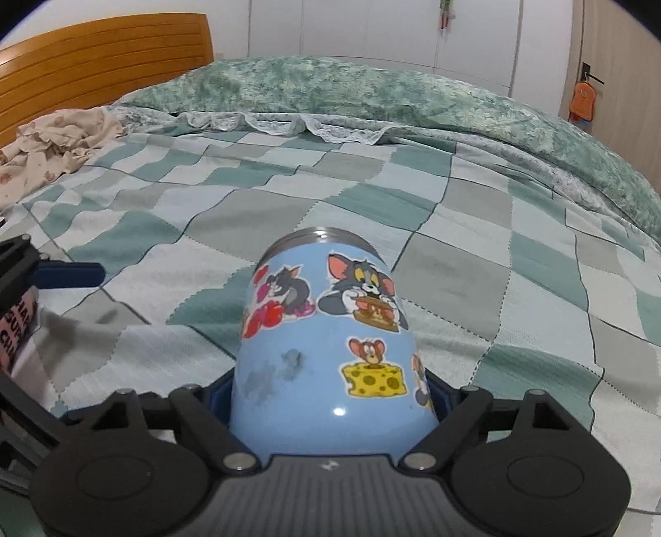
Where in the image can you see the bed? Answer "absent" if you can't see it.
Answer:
(475, 231)
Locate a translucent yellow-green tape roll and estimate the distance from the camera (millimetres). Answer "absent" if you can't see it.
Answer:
absent
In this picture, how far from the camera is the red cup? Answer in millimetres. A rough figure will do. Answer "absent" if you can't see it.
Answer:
absent
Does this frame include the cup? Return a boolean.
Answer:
true
